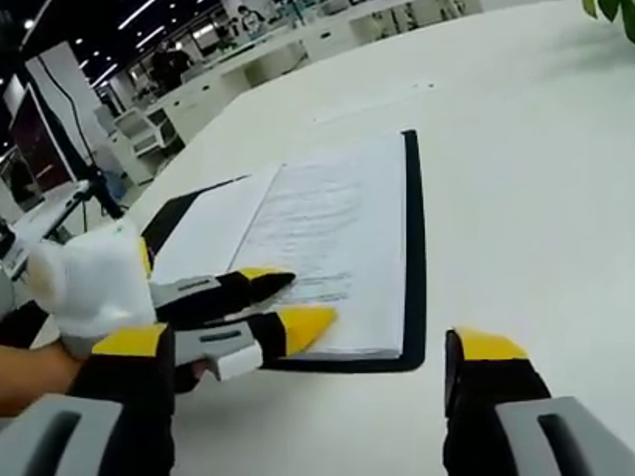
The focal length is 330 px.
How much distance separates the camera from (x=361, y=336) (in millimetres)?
218

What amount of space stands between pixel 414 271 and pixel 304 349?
10.3 cm

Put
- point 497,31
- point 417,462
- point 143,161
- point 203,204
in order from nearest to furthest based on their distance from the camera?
point 417,462 → point 203,204 → point 497,31 → point 143,161

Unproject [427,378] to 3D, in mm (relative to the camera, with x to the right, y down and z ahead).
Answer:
(69, 91, 187)

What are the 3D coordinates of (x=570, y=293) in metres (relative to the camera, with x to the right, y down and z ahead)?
(0.170, 0.044, 0.173)

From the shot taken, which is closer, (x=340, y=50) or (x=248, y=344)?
(x=248, y=344)

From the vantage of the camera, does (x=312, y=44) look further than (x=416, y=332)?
Yes

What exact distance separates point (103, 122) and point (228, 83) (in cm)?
188.4

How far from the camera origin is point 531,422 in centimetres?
7.9

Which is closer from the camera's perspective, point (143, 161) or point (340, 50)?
point (340, 50)

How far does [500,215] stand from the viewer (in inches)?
9.85

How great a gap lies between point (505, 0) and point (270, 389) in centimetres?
290.7

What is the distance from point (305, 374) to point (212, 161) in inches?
22.60

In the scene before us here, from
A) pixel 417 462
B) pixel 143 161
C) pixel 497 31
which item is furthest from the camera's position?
pixel 143 161

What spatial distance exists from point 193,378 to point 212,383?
0.056m

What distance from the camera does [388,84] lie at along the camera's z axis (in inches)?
22.78

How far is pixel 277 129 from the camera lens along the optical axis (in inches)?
25.33

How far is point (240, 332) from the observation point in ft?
0.671

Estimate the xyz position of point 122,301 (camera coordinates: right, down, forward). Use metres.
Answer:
(-0.106, 0.038, 0.157)

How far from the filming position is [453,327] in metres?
0.204

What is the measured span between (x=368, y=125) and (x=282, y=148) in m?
0.159

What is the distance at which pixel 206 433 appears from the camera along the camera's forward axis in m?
0.213

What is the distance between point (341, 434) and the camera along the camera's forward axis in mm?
181
